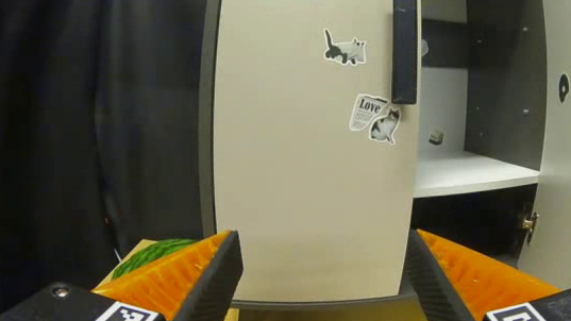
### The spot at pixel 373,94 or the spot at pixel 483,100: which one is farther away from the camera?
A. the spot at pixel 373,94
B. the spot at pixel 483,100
B. the spot at pixel 483,100

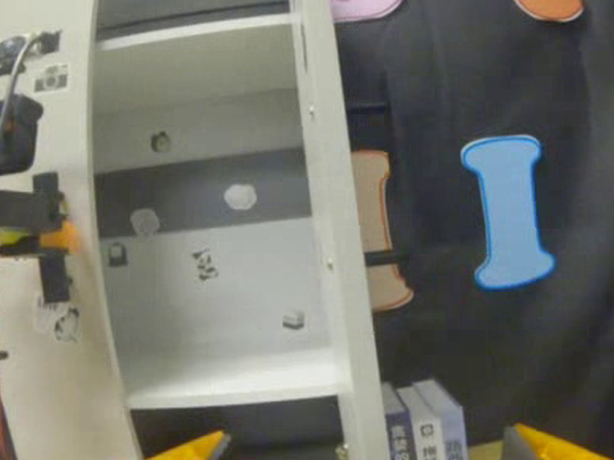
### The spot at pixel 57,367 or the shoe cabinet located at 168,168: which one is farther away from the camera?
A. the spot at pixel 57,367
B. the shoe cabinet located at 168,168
B. the shoe cabinet located at 168,168

